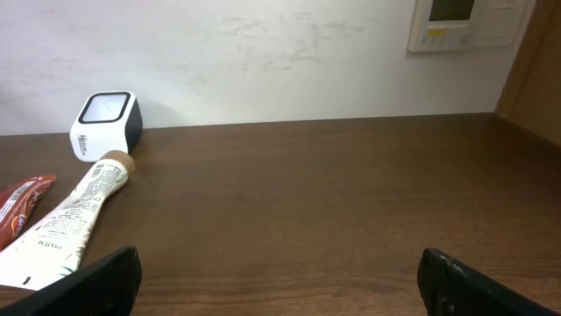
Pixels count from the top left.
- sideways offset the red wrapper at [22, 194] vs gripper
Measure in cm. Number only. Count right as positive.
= -33.8
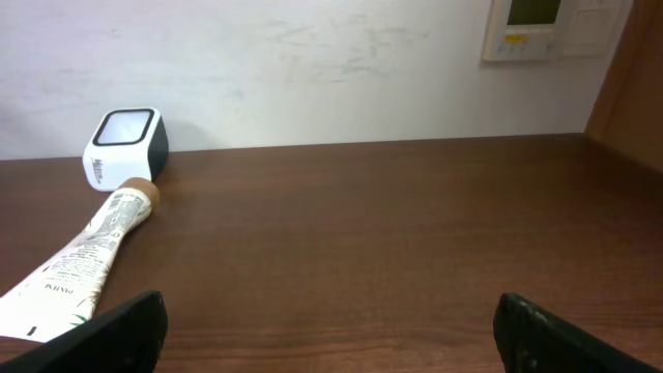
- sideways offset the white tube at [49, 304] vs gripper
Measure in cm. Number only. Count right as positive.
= -23.7
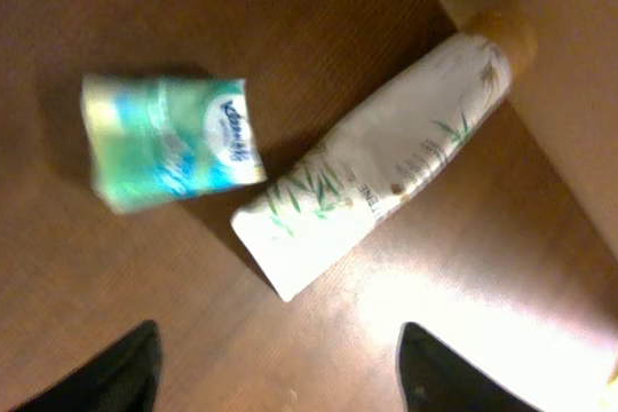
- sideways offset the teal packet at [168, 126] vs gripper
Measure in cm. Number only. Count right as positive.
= -4.9
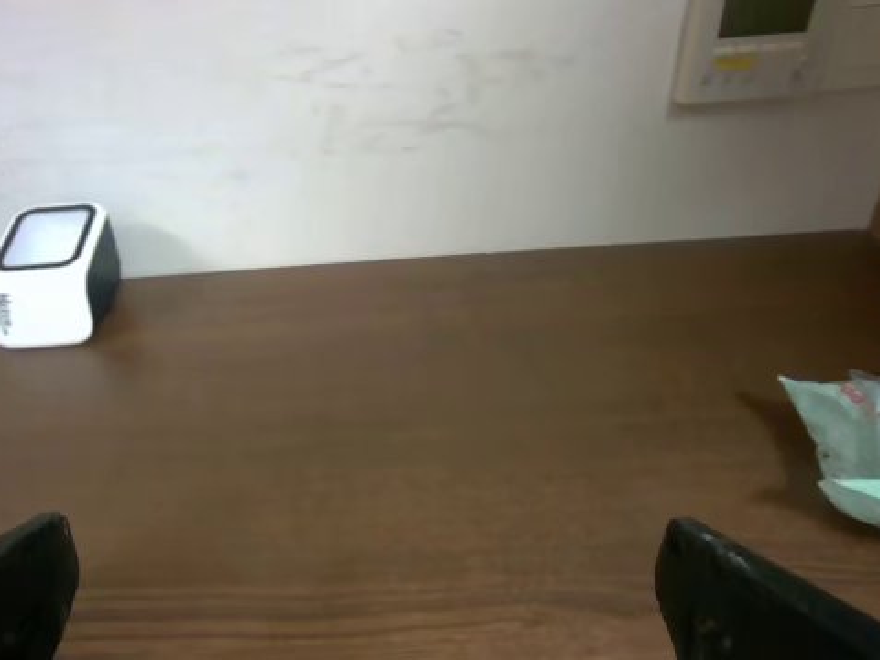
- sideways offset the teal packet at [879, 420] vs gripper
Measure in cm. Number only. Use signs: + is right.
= +26.6
